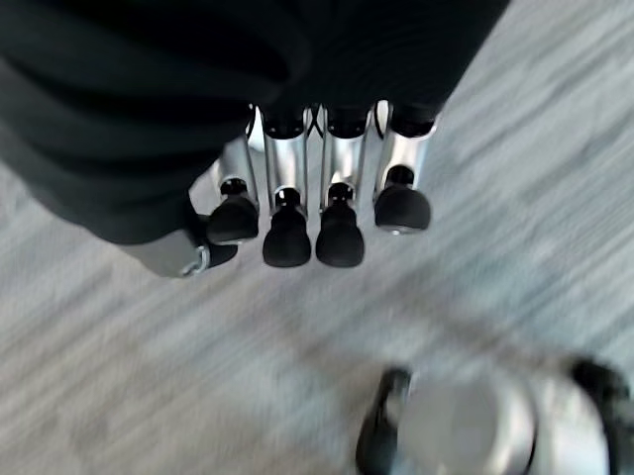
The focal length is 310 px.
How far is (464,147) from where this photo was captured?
55.6 cm

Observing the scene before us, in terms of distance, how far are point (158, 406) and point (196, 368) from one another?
88 mm

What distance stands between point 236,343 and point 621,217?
673mm

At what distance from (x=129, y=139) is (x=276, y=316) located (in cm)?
48.6

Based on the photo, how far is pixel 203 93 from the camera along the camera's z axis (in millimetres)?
62

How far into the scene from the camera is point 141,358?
0.55 meters

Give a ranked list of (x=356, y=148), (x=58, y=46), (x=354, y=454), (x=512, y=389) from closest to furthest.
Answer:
1. (x=58, y=46)
2. (x=356, y=148)
3. (x=512, y=389)
4. (x=354, y=454)

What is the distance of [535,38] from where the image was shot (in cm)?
58.0

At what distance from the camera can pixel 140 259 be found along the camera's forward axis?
0.10 metres

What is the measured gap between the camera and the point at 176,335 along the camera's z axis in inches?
21.40

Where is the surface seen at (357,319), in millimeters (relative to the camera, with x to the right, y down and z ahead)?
(91, 111, 518)

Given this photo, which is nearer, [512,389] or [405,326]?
[512,389]

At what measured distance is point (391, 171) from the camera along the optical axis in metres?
0.12

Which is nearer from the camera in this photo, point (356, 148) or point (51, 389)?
point (356, 148)

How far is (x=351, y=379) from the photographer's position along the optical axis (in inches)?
19.58

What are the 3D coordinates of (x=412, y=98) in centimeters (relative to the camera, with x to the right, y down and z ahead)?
(2.8, -4.0, 8.0)

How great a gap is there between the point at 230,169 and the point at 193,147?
0.153 feet

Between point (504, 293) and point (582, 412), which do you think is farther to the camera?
point (504, 293)

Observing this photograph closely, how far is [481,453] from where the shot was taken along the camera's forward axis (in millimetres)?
215

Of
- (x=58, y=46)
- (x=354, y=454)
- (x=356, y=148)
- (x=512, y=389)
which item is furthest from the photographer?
(x=354, y=454)

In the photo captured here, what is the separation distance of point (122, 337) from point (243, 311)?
227 mm

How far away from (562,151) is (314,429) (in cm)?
62.4

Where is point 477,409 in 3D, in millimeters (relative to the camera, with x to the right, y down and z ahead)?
(128, 114, 229)
